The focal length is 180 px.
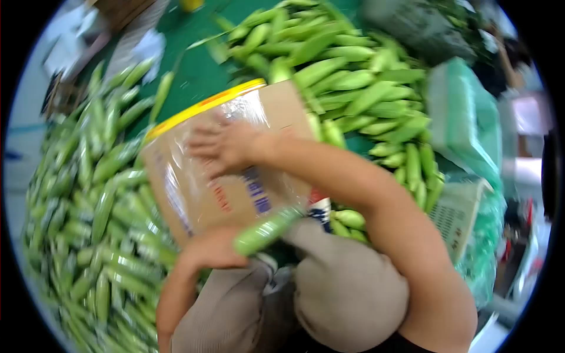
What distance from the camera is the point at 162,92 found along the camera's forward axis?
525 mm

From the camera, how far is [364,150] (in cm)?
65.5

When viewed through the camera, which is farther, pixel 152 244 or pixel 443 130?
pixel 443 130

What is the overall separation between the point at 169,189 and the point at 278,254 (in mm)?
438

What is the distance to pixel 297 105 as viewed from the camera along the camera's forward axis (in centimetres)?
39.5

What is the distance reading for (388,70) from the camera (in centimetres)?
50.6

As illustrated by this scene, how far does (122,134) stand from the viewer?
519mm

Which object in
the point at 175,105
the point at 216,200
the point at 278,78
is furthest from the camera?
the point at 175,105

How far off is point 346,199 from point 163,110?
65.8 centimetres

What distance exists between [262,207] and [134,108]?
0.644m

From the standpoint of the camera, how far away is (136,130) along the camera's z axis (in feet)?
1.728

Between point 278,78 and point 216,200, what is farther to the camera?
point 278,78

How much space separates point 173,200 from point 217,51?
0.565 m

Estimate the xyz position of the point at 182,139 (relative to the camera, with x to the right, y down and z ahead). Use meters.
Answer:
(-0.229, -0.088, 0.372)

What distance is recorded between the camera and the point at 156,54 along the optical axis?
0.489m

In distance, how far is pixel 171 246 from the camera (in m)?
0.437

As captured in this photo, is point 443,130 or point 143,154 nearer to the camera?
point 143,154

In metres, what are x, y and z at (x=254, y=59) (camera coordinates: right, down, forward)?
(-0.087, -0.398, 0.520)

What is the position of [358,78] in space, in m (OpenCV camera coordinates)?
(0.257, -0.322, 0.493)

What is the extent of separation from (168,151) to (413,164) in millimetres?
799

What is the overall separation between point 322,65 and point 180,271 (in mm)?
640

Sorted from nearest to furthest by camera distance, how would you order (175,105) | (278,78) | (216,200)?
(216,200) → (278,78) → (175,105)

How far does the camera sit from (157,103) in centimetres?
52.8
